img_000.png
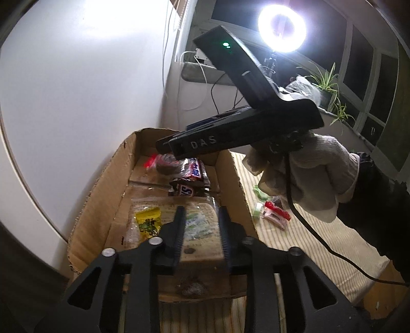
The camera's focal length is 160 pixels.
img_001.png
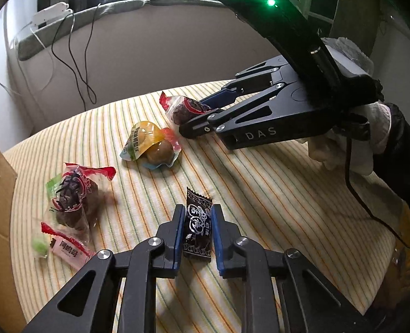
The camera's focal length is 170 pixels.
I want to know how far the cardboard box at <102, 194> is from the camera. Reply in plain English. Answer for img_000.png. The cardboard box at <102, 194> sits 15.8 centimeters from the camera.
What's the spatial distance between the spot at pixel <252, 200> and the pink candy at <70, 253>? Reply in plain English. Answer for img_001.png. The distance of the spot at pixel <252, 200> from the pink candy at <70, 253> is about 15.9 centimeters.
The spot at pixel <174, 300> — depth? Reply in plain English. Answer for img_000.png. The spot at pixel <174, 300> is at a depth of 8.4 centimeters.
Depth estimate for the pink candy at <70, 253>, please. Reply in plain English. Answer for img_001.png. The depth of the pink candy at <70, 253> is 8.4 centimeters.
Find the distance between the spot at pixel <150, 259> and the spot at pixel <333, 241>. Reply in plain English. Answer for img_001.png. The vector from the spot at pixel <150, 259> to the spot at pixel <333, 241> has a length of 16.1 centimeters.
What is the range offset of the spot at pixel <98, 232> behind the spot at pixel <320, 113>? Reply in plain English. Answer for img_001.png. From the camera, the spot at pixel <98, 232> is more distant than the spot at pixel <320, 113> by 3.4 centimeters.
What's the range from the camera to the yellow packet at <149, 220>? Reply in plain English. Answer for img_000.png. From the lens, the yellow packet at <149, 220> is about 14.5 centimeters away.
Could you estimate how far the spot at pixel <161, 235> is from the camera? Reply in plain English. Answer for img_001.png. The distance between the lens and the spot at pixel <161, 235> is 8.4 centimeters.
